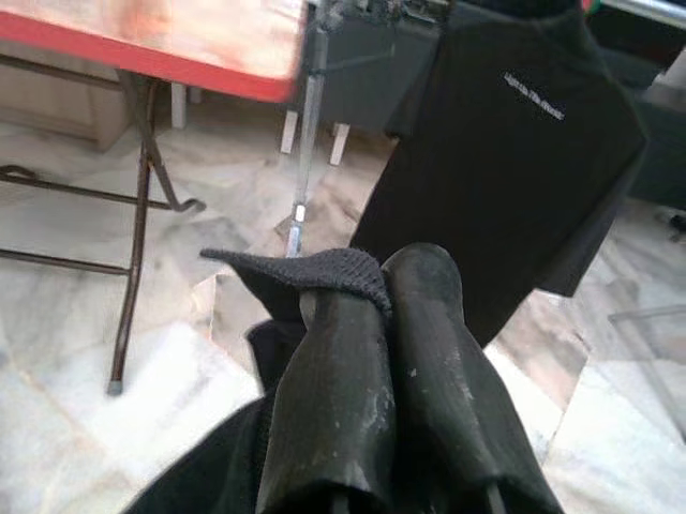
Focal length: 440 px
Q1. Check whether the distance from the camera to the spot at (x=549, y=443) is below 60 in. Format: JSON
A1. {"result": true}

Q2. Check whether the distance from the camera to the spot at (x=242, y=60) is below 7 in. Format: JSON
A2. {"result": false}

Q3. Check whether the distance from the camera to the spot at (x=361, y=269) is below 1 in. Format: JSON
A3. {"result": false}

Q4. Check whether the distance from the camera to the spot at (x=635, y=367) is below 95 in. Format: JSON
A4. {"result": true}

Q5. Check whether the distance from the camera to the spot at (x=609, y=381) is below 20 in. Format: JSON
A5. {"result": false}

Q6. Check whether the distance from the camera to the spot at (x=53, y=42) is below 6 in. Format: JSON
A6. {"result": false}

